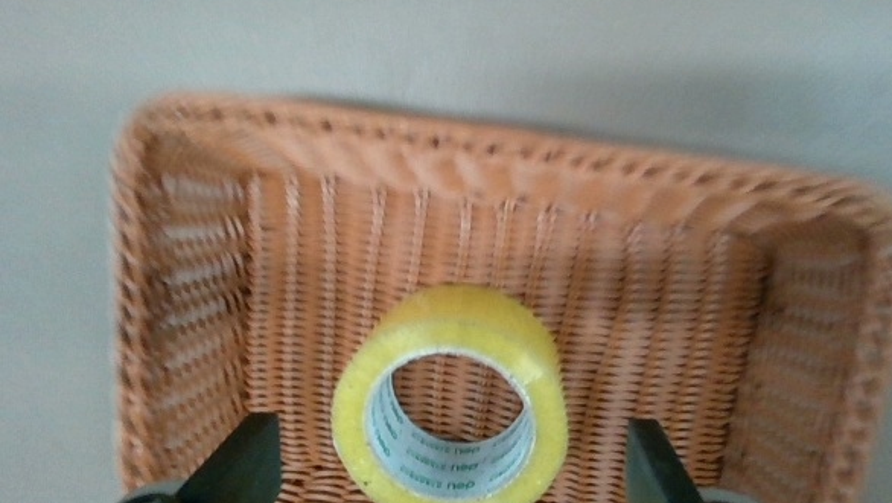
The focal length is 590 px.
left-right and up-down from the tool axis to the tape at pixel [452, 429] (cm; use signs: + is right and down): [-1, 7]
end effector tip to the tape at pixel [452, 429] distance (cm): 19
